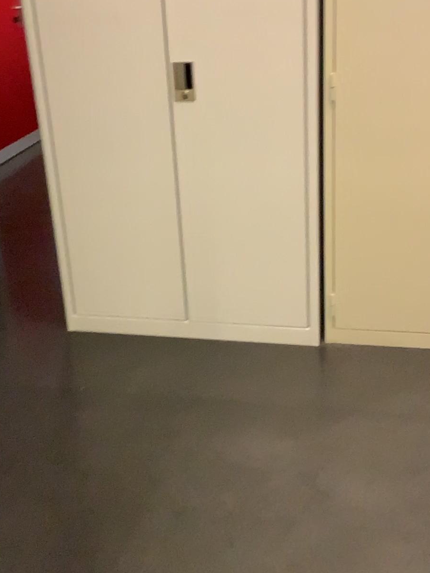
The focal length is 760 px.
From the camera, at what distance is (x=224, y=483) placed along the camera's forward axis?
7.17ft

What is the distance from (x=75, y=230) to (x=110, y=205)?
17cm

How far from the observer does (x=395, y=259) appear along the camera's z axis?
2686 mm

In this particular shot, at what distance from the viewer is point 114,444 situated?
2366mm

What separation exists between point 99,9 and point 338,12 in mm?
792

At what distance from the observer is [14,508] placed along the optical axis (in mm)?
2110

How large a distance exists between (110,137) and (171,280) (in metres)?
0.58

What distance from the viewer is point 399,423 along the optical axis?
2394 millimetres

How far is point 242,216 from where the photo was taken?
8.89 ft

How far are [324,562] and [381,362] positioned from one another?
964 millimetres

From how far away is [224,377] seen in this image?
2.70 m

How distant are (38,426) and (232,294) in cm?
84

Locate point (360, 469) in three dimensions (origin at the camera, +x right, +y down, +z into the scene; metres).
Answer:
(0.41, 0.51, 2.21)

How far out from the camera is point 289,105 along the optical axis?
2.51 m

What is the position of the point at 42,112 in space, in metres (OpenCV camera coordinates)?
(-0.61, -0.61, 2.64)

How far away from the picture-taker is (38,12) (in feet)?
8.34

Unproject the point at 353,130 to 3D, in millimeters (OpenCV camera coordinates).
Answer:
(461, -519, 2518)

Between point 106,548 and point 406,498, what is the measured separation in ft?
2.61
